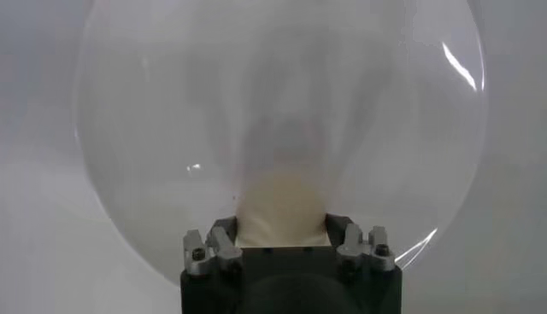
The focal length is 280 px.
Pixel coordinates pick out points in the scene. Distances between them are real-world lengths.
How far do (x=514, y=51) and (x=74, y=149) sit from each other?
0.388 m

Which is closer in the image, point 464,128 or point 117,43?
point 117,43

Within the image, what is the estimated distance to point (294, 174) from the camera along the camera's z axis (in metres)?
0.242

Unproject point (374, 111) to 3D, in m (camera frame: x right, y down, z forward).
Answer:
(0.086, -0.044, 0.242)

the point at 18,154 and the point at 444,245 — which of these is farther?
the point at 444,245

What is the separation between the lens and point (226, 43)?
21.8 cm

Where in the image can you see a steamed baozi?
[282,208]

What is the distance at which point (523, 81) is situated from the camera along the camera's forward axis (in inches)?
10.27

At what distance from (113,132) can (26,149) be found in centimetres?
7.2

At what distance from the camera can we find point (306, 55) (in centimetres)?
22.8

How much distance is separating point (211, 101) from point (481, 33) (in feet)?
0.804

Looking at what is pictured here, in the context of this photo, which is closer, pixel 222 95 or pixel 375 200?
pixel 222 95

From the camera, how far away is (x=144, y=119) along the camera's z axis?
21.3cm

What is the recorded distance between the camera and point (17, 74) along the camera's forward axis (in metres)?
0.204

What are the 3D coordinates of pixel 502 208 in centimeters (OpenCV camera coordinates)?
(22.8, 4.7, 27.9)

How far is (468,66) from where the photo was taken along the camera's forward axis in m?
0.228

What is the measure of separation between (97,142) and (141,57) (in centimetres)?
6.9

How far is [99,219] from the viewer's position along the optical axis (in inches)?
8.93
